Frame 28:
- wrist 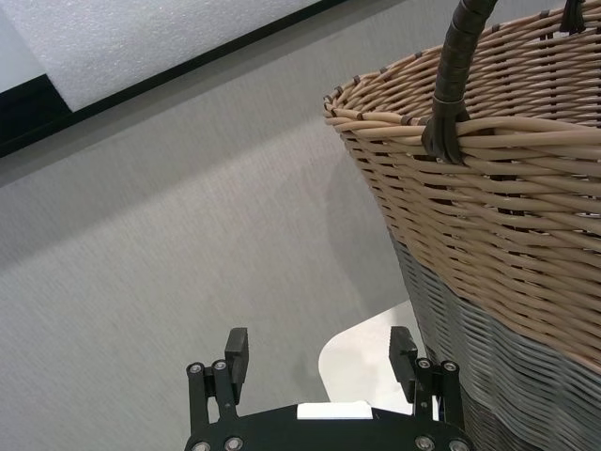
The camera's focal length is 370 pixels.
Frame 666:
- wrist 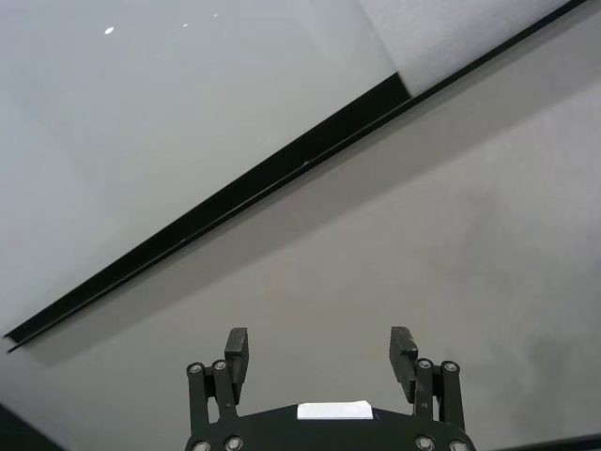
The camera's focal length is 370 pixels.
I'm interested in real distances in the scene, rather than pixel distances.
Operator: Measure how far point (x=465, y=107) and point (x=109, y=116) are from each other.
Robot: about 54.2 centimetres
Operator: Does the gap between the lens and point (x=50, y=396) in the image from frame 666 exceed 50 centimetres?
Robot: yes
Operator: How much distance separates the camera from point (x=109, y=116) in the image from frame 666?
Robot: about 57.4 centimetres
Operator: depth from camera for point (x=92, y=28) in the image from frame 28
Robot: about 38.3 centimetres
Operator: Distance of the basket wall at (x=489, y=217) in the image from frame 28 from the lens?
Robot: about 17.5 centimetres
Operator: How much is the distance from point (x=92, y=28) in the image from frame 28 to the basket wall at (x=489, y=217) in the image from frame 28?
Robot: about 42.3 centimetres
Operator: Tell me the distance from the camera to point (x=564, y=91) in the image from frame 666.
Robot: about 55.3 centimetres
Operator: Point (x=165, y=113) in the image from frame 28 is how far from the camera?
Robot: about 45.3 centimetres
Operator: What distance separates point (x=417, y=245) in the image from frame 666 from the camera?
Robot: about 58.7 centimetres
